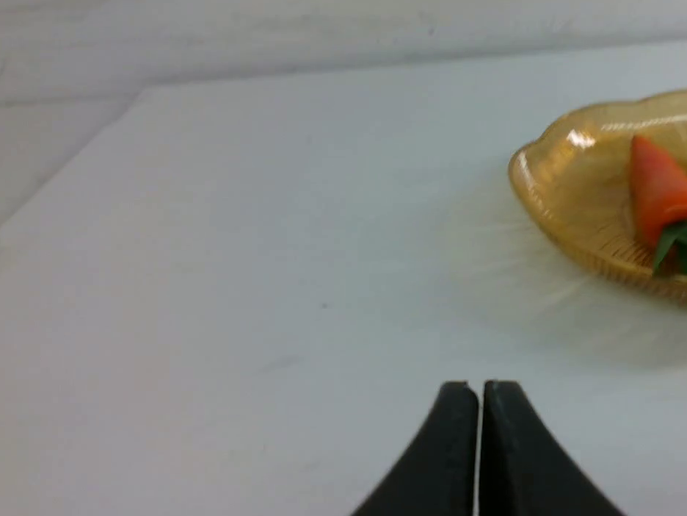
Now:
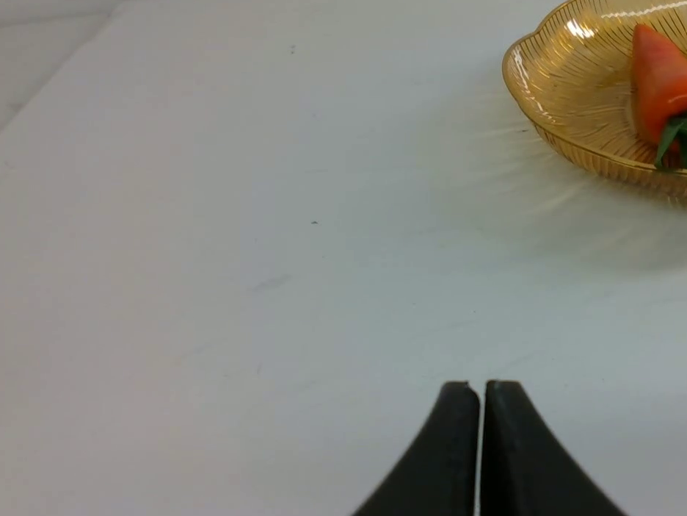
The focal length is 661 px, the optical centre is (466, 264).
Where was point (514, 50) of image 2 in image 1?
[520, 154]
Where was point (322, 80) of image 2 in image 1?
[336, 171]
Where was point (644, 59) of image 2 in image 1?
[642, 169]
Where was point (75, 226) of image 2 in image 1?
[88, 301]
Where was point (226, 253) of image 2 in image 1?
[235, 335]
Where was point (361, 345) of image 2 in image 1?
[364, 432]
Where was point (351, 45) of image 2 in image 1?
[365, 139]
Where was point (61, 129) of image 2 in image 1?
[80, 205]
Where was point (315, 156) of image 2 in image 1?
[326, 243]
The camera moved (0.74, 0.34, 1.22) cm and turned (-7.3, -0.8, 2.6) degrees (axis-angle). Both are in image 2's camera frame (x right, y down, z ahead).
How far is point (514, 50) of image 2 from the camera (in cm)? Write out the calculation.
Same point in image 1: (520, 154)
Lens distortion: small
Without the rotation = (520, 154) rotated by (7.3, 0.8, -2.6) degrees = (524, 62)
Disparity in y = 62 − 50 = 12 px
Pixels from centre = 62 − 264 = -202 px
Depth = (focal length × move down − pixels from centre × move ahead) ÷ disparity = (661 × 0.34 − (-202) × 1.22) ÷ 12 = (224.74 − (-246.44)) ÷ 12 = 471.18 ÷ 12 = 39.3 cm
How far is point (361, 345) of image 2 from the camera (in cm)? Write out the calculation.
Same point in image 1: (364, 432)
Lens distortion: small
Without the rotation = (364, 432) rotated by (7.3, 0.8, -2.6) degrees = (381, 349)
Disparity in x = 381 − 361 = 20 px
Pixels from centre = 381 − 466 = -85 px
Depth = (focal length × move right − pixels from centre × move ahead) ÷ disparity = (661 × 0.74 − (-85) × 1.22) ÷ 20 = (489.14 − (-103.7)) ÷ 20 = 592.84 ÷ 20 = 29.6 cm
